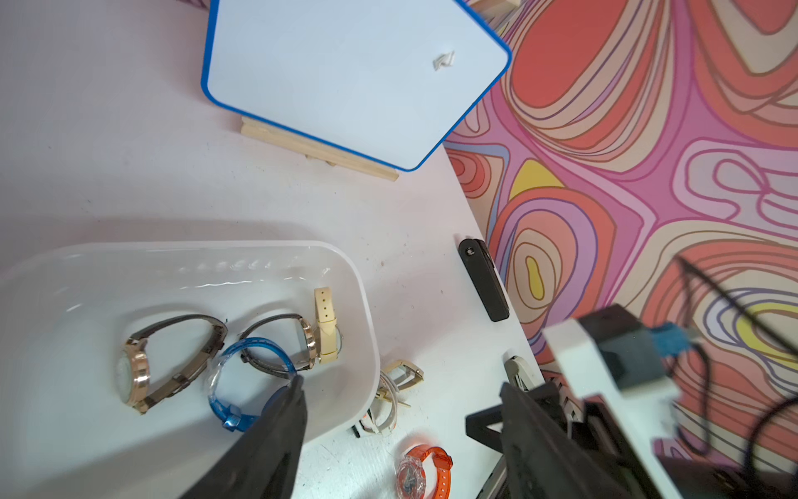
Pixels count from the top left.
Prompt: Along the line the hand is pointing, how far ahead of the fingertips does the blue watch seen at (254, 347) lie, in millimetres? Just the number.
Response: 135

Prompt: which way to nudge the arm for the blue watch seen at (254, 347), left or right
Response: left

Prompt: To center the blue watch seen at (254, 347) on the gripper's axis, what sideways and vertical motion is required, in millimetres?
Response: left 139 / down 114

